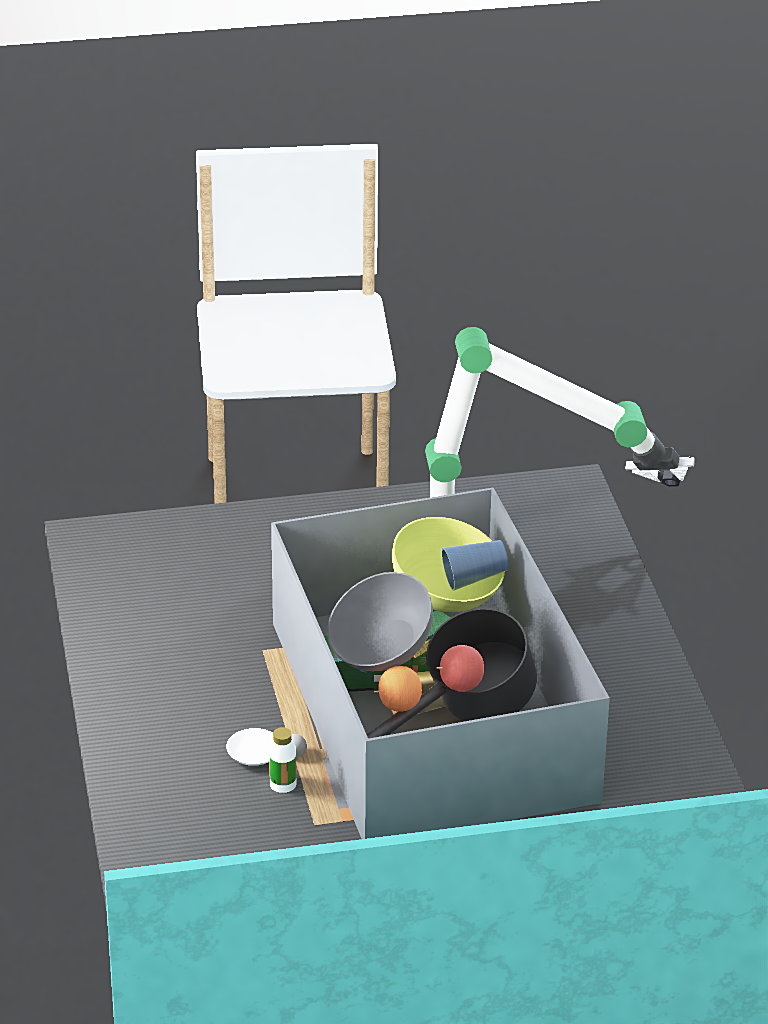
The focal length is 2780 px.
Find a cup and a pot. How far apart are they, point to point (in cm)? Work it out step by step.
Cup: at (473, 562), depth ≈ 470.3 cm
Pot: at (500, 669), depth ≈ 464.6 cm
Gap across the image ≈ 18.3 cm
Depth gap = 470.3 − 464.6 = 5.7 cm
Total distance = √(gap across the image² + depth gap²) = √(18.3² + 5.7²) = 19.2 cm
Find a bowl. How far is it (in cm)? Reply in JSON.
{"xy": [428, 566], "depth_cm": 482.0}
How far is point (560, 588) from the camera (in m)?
4.994
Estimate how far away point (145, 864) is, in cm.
439.5
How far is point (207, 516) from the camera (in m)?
5.164
